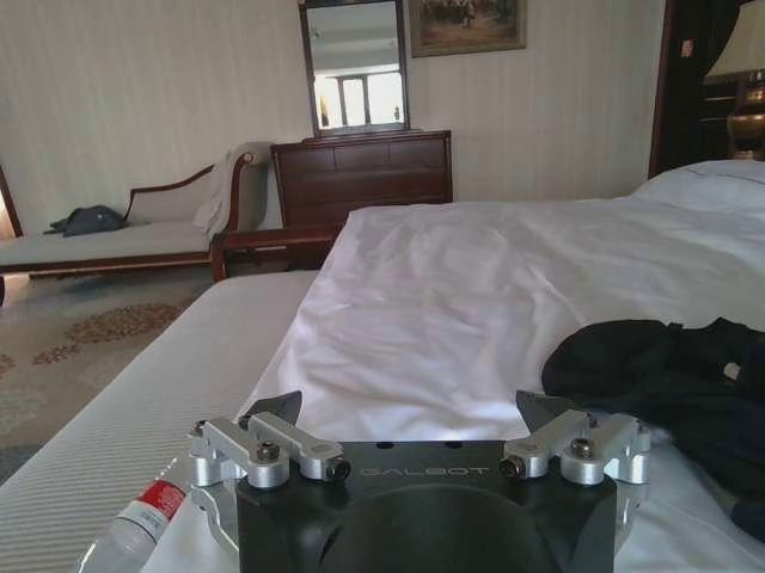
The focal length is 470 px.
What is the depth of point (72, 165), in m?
3.40
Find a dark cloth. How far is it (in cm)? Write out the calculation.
Pixel: (86, 220)
Endpoints: (50, 225), (122, 216)
Size in pixels = √((122 − 50)² + (225 − 216)²) = 73 px
Real size ≈ 48.2 cm
Depth = focal length × real size / size in pixels = 470 × 48.2 / 73 = 310.3 cm
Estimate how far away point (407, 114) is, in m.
3.29
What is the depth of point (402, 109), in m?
3.28
